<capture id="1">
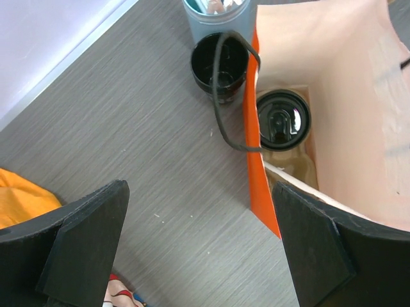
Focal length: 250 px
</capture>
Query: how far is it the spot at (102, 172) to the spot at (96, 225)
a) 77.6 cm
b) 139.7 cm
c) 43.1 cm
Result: c
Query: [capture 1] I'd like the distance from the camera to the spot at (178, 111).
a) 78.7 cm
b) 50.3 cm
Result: b
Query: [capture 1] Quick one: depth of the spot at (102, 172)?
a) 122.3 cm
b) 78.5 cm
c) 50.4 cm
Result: c
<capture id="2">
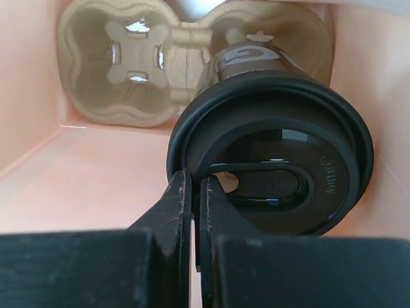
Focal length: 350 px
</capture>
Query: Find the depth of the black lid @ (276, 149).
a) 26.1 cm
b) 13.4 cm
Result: b
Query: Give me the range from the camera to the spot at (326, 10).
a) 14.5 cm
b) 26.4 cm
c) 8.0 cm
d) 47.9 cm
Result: b
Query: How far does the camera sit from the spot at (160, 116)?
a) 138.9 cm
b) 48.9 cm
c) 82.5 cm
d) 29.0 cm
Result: d
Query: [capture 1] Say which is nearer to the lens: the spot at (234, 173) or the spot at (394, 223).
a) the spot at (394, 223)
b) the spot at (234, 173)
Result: a
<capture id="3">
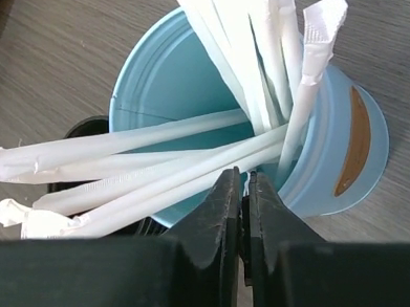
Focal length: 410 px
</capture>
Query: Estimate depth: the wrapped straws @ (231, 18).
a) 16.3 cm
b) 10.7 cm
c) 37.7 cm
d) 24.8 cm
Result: a
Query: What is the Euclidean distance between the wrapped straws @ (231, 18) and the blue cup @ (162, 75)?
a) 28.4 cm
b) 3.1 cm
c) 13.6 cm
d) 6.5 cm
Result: d
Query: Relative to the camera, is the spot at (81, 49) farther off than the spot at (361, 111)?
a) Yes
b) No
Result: a
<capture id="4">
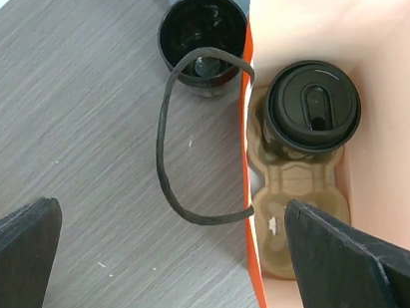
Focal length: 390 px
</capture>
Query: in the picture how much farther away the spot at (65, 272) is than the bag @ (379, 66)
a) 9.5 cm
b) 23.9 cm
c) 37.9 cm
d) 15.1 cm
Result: d
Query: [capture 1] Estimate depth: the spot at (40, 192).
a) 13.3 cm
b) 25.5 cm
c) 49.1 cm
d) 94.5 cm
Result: c
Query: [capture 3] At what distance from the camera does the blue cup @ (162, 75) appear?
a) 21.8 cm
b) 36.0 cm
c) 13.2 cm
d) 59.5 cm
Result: a
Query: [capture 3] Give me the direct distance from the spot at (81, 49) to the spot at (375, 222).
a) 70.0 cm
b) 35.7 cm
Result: b
